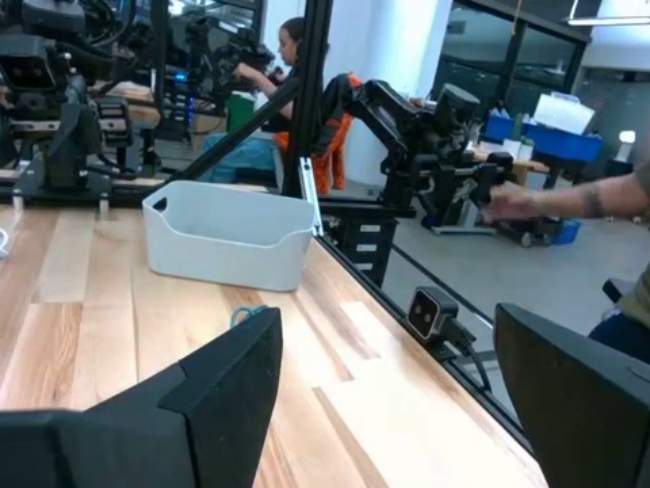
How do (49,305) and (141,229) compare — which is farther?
(141,229)

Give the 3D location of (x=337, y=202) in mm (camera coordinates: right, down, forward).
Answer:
(27, -83, 884)

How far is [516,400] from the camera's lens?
0.092m

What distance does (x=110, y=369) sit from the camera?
1.130 feet

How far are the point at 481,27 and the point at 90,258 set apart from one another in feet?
14.285

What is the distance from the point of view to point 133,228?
621 mm

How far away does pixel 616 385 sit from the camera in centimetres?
6.2

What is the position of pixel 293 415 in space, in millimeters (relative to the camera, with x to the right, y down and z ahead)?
(-23, 126, 323)

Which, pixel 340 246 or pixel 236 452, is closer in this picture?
pixel 236 452

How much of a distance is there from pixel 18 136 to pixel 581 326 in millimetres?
2618

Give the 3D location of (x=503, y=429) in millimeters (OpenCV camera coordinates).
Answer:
(140, 145, 334)

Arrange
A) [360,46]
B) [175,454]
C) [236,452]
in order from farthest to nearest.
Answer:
[360,46] → [236,452] → [175,454]

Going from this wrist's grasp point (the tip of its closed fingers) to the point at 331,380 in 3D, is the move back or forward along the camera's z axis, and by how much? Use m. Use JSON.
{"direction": "forward", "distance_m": 0.257}

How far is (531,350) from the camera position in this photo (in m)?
0.086

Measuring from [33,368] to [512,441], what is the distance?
1.200ft

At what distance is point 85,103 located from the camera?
512 mm

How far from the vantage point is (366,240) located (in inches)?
35.89

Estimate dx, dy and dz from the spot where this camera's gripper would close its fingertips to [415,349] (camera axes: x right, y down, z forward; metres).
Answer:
(0.073, 0.083, 0.317)

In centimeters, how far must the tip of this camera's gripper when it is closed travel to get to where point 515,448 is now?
27.8

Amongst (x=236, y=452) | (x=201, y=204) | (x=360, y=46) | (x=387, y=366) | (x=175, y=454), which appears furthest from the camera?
(x=360, y=46)

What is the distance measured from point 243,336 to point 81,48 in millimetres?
608

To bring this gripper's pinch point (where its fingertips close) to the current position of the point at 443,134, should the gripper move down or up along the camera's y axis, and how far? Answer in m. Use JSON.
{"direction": "up", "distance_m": 0.202}

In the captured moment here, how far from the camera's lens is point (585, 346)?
0.254 ft

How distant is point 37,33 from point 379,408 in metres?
0.548

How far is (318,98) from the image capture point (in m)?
0.774

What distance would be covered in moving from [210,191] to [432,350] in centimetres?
34.2

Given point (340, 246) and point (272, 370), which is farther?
point (340, 246)
